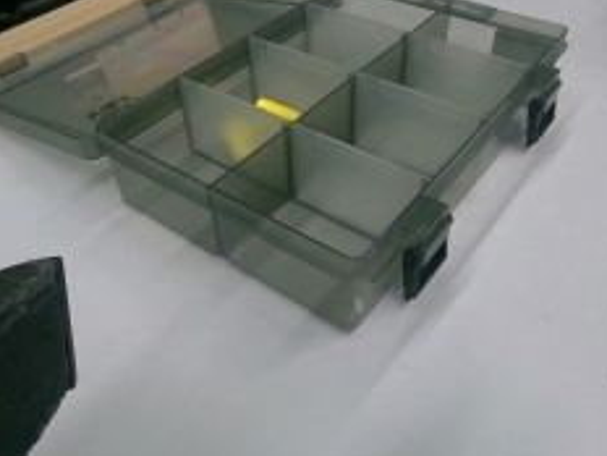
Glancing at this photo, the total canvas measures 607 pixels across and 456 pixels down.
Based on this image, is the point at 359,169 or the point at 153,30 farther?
the point at 153,30

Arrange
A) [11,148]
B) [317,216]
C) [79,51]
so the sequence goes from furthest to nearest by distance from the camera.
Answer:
[79,51]
[11,148]
[317,216]

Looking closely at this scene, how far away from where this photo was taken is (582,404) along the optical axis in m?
0.19

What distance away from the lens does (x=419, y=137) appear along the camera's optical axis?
0.843ft

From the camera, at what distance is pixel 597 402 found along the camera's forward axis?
191mm

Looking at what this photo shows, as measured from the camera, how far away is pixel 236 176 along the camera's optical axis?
21.8cm

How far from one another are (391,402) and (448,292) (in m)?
0.06

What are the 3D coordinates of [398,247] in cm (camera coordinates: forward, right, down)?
(19.9, 3.3, 0.7)

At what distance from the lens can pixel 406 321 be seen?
21.6cm

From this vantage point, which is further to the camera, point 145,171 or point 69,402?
point 145,171

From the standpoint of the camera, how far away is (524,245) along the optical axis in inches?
9.55

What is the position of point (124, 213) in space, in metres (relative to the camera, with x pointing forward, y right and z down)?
(0.259, -0.082, -0.006)

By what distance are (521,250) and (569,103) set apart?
0.404ft

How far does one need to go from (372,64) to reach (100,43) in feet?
0.64

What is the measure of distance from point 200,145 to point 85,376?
0.12 m

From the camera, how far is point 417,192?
0.21 m

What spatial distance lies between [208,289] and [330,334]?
53 mm

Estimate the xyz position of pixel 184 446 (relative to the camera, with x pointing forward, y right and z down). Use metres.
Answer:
(0.182, -0.039, 0.071)

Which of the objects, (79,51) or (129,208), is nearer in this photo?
(129,208)

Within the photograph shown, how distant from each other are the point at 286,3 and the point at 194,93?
15.3cm

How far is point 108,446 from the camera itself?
18.2cm

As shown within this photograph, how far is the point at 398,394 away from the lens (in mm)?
194

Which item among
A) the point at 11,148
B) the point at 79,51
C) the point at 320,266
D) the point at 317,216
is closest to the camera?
the point at 320,266
